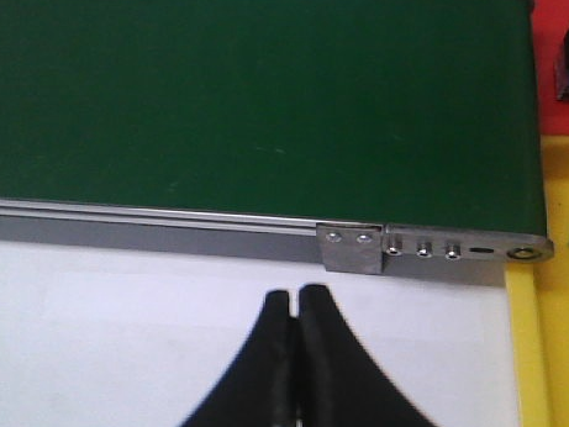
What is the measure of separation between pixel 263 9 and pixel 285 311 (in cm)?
30.1

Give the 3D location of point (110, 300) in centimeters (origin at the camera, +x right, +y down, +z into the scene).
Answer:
(-10.8, 5.3, 38.4)

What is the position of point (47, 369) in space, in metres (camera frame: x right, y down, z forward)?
(-0.140, 0.092, 0.372)

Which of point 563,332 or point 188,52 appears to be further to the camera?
point 188,52

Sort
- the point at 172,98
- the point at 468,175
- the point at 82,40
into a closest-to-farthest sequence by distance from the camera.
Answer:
the point at 468,175 → the point at 172,98 → the point at 82,40

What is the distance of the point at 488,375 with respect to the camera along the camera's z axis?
339 millimetres

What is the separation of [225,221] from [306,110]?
0.078 meters

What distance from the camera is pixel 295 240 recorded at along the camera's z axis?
38.4cm

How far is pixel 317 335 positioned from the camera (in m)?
0.094

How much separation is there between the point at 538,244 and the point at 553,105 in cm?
14.6

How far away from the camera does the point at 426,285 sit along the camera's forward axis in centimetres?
36.2

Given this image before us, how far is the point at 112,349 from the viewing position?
372mm

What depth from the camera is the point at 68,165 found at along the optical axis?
1.118 ft

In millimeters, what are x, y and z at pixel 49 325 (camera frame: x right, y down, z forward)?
(-144, 68, 383)

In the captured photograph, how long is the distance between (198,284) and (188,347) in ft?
0.124

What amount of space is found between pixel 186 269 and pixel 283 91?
0.420ft

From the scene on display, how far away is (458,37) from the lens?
343mm

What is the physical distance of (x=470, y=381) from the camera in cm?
33.9

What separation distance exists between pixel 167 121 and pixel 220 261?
0.312 feet

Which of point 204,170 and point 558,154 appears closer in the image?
point 204,170

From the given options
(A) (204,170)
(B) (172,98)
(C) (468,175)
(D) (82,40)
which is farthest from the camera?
(D) (82,40)

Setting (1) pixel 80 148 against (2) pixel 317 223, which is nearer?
(2) pixel 317 223

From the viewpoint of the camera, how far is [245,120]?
33.9 cm
